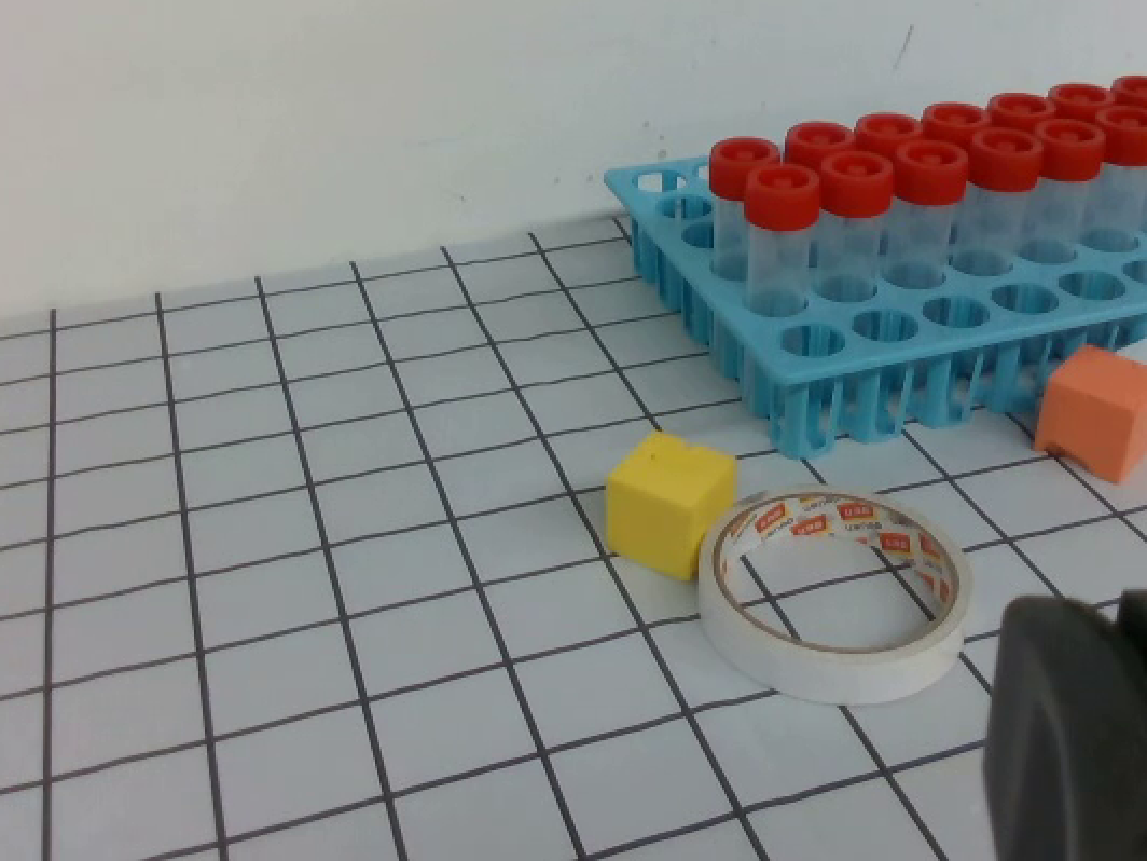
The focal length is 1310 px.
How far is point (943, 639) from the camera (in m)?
0.427
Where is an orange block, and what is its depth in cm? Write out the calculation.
Position in the image: (1104, 402)
Edges: (1082, 464), (1120, 356)
Size in pixels = sqrt((1120 - 1082)^2 + (464 - 356)^2) = 114 px
Physical size: about 4.6 cm
Depth = focal length * physical size / size in pixels = 1310 * 4.6 / 114 = 52.9 cm
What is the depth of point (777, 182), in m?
0.519
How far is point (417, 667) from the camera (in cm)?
43.6
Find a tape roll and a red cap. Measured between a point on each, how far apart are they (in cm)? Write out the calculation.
Tape roll: pixel (813, 672), depth: about 42.0 cm
Red cap: pixel (932, 169), depth: about 51.8 cm
Gap in the image plane: about 18.5 cm
Depth gap = 51.8 - 42.0 = 9.8 cm
Distance = sqrt(gap in the image plane^2 + depth gap^2) = sqrt(18.5^2 + 9.8^2) = 20.9 cm
